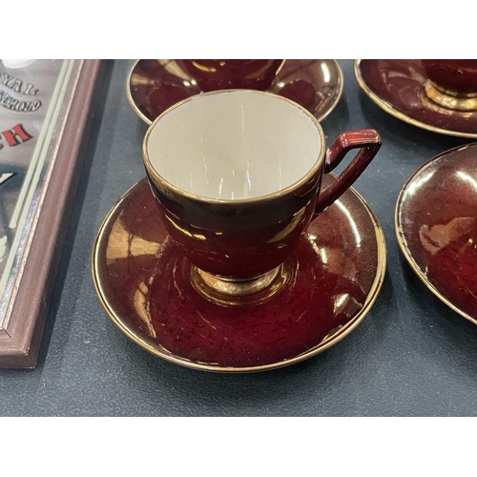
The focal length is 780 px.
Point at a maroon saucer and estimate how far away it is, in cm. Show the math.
Location: (250, 329)
Edges: (98, 289), (379, 289)
Size in the image = 379 - 98 = 281 px
Actual size: about 10.7 cm
Distance = focal length * actual size / size in the image = 780 * 10.7 / 281 = 29.7 cm
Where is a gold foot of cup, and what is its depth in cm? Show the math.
Location: (238, 287)
Edges: (194, 287), (286, 281)
Size in the image = sqrt((286 - 194)^2 + (287 - 281)^2) = 92 px
Actual size: about 3.6 cm
Distance = focal length * actual size / size in the image = 780 * 3.6 / 92 = 30.5 cm
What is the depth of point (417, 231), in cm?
31.9
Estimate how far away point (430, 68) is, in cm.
38.7
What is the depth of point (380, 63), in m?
0.419
